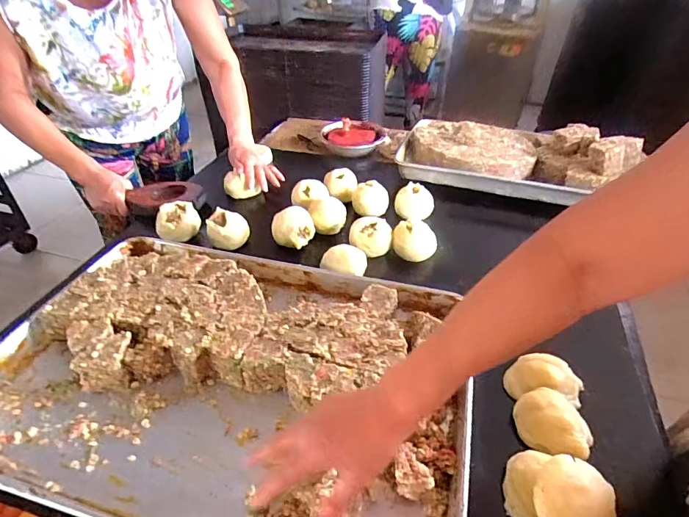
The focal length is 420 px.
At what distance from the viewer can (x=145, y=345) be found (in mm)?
547

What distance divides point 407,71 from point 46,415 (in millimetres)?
2478

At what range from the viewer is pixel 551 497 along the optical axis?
41.3cm

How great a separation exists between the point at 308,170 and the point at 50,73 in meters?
0.598

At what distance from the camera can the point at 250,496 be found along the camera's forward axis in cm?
43.6

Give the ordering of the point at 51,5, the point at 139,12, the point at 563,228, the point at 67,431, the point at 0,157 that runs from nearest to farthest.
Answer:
the point at 563,228
the point at 67,431
the point at 51,5
the point at 139,12
the point at 0,157

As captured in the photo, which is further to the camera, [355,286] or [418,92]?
[418,92]

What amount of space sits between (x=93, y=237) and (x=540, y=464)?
7.071 feet

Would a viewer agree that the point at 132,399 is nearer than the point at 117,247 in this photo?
Yes

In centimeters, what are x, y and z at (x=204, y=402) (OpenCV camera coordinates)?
(-18.1, 18.6, 53.9)

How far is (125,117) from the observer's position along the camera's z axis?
0.978 meters

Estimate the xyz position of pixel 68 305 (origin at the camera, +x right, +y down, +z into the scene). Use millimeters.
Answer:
(-391, 66, 592)

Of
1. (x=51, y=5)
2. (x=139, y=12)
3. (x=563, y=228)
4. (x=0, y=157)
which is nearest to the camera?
(x=563, y=228)

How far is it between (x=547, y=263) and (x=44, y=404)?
60.4cm

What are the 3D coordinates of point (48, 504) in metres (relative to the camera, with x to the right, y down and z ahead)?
(-0.288, 0.239, 0.405)

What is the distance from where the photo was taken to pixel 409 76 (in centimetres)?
251.9

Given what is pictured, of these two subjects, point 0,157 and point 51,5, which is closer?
point 51,5

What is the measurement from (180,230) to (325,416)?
0.533 metres

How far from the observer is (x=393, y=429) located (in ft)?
1.225

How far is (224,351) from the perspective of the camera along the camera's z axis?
534 mm

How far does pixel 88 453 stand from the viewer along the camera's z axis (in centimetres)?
48.6

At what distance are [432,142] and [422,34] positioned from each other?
5.412 feet

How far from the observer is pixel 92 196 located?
2.948 feet
